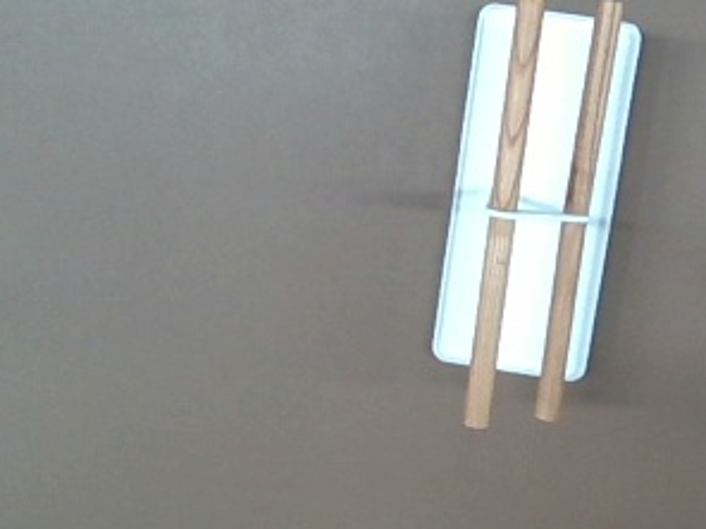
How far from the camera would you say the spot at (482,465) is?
0.652 m
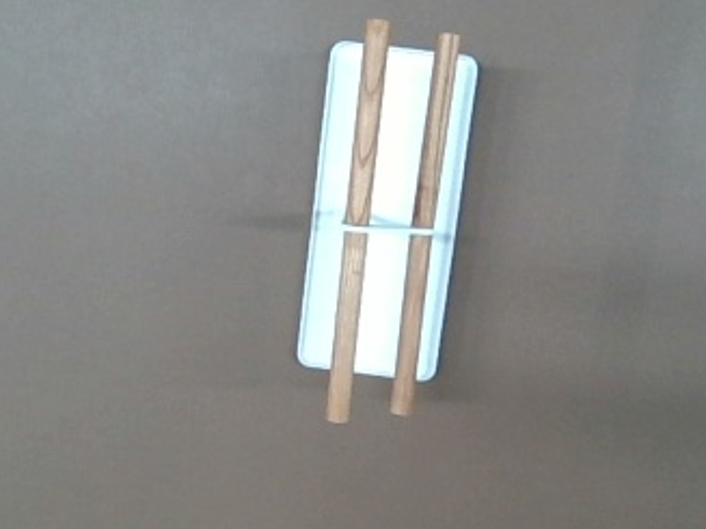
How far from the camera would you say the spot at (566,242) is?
0.629 m
